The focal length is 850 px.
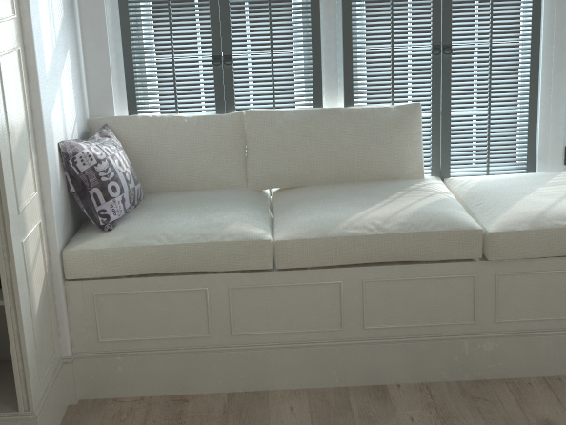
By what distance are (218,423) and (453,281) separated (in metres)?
1.01

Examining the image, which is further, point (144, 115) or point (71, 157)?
point (144, 115)

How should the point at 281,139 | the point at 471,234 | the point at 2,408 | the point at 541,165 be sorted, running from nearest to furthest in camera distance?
1. the point at 2,408
2. the point at 471,234
3. the point at 281,139
4. the point at 541,165

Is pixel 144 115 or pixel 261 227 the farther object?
pixel 144 115

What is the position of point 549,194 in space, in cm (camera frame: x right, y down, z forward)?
(107, -7, 340)

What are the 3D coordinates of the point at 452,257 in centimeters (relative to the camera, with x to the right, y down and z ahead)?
(63, 17, 316)

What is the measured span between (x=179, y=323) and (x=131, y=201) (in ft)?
1.82

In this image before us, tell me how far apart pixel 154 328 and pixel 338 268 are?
73 centimetres

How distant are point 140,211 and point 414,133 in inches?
48.4

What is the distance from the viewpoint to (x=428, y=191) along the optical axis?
11.5 ft

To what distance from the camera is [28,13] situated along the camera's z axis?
9.25ft

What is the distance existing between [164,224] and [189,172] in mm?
466

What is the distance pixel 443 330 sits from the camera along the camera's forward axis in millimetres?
3249

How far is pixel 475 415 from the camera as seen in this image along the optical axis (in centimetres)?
307

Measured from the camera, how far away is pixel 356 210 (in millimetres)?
3309

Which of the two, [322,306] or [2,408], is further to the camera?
[322,306]

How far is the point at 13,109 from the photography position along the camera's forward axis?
2715mm

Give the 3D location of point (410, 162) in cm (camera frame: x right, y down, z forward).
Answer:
(55, -22, 368)

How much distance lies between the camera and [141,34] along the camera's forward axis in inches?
142

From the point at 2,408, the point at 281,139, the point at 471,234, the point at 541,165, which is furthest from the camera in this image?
the point at 541,165

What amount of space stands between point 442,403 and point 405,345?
0.25 metres

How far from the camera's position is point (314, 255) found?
313 cm

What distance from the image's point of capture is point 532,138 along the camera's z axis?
380 cm
